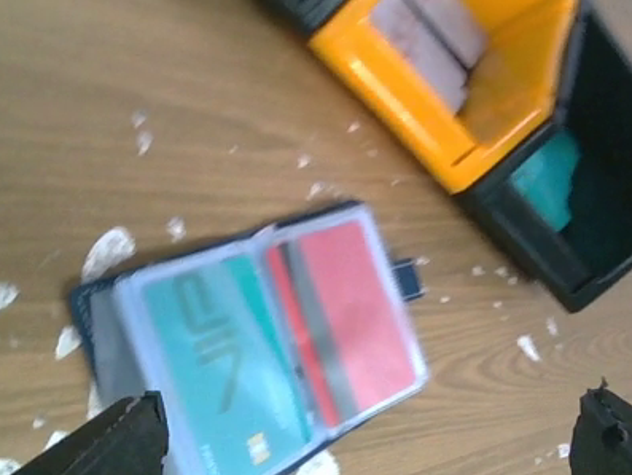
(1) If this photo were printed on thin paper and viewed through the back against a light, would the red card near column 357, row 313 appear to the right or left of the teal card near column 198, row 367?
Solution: left
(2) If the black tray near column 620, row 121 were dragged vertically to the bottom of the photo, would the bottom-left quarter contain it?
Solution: no
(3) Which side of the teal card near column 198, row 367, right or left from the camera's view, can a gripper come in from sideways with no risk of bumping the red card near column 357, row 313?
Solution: left
